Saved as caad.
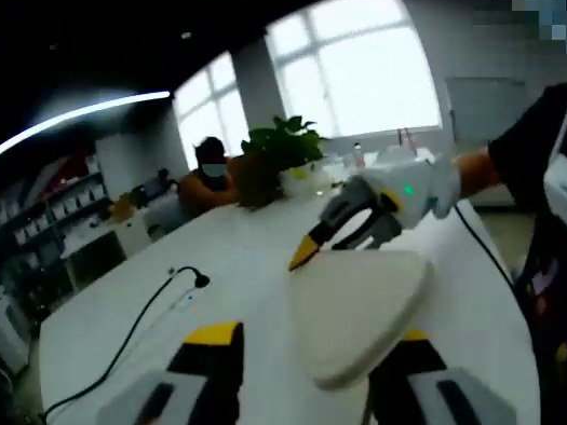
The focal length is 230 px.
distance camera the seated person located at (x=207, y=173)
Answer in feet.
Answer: 4.5
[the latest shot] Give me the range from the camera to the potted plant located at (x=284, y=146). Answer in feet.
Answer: 3.1
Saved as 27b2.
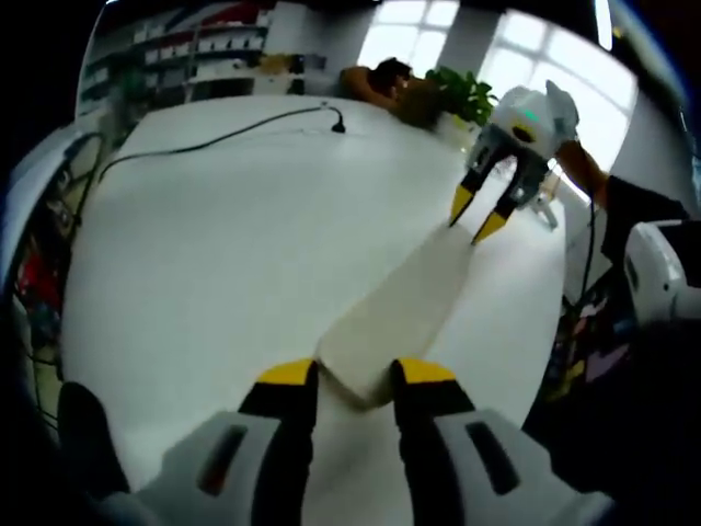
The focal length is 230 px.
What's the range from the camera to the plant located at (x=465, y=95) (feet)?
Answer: 2.3
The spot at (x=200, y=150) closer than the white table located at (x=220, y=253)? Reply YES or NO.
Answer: NO
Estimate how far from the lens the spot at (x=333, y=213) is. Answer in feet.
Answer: 0.8
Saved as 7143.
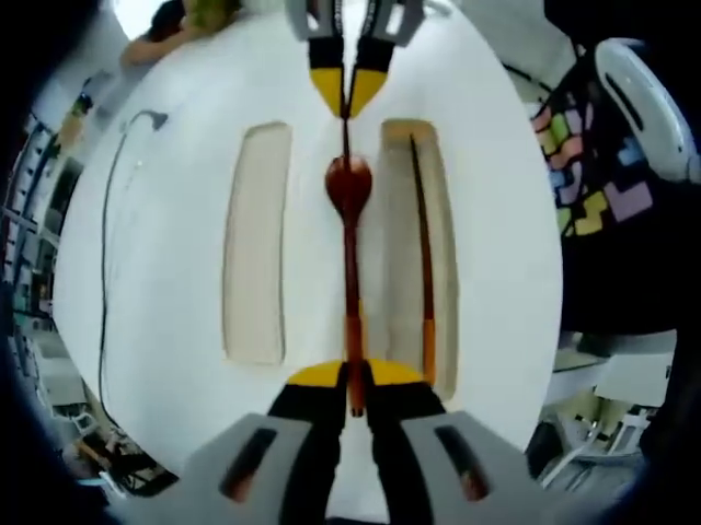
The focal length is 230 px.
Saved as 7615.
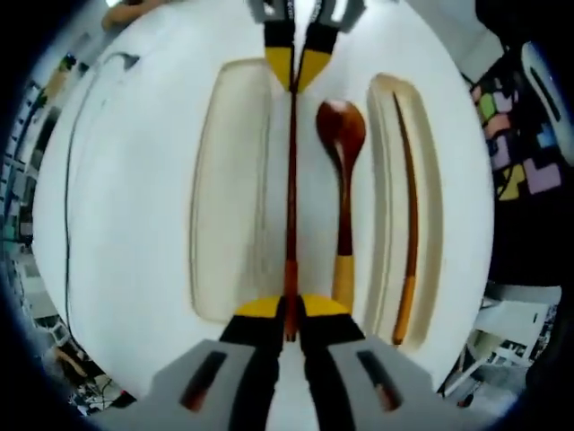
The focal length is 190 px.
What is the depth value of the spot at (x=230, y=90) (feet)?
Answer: 0.5
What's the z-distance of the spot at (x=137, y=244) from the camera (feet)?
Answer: 0.4
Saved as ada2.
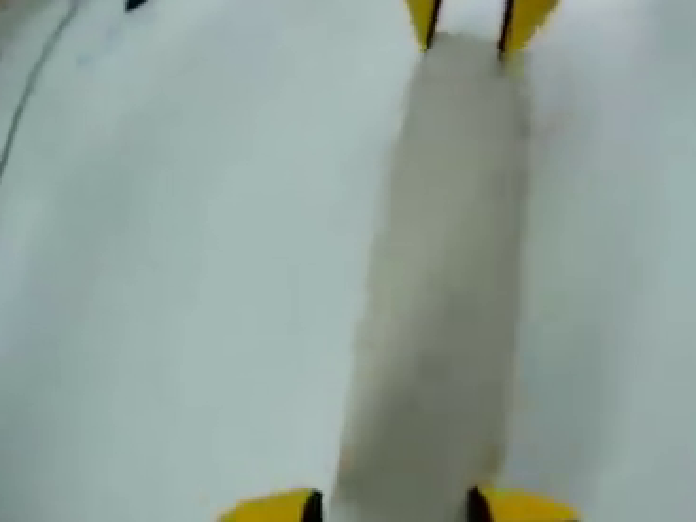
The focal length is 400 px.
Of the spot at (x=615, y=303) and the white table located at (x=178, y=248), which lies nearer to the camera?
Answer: spot at (x=615, y=303)
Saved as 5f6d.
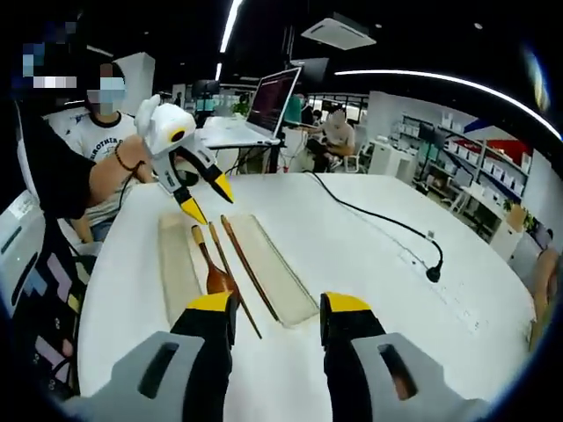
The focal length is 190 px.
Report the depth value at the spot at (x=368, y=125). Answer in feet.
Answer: 14.8
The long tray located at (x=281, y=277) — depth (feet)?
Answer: 0.8
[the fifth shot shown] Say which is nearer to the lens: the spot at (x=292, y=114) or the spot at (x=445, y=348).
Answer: spot at (x=445, y=348)
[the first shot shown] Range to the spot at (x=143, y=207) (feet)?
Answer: 8.4
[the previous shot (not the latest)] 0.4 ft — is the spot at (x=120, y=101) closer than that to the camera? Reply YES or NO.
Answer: NO
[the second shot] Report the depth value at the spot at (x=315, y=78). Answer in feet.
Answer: 4.4
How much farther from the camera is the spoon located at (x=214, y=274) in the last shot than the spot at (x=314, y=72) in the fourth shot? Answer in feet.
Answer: 0.4
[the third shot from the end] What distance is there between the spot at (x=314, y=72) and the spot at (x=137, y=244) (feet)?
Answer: 0.7
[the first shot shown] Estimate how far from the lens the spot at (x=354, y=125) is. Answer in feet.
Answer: 7.4
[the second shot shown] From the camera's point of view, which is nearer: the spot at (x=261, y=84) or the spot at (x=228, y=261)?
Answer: spot at (x=228, y=261)
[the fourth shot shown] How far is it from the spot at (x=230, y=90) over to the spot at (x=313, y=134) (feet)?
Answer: 0.3
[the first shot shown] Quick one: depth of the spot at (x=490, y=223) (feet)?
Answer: 4.9
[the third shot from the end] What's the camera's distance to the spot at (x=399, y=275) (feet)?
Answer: 0.4
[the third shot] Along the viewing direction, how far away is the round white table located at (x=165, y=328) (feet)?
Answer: 0.5
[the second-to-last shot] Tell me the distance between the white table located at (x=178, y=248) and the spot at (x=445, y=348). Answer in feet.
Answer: 0.5
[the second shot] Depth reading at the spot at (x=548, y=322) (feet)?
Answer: 0.8
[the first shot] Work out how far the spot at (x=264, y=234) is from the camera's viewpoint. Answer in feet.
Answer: 2.2
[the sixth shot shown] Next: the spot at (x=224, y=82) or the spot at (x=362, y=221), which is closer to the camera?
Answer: spot at (x=362, y=221)
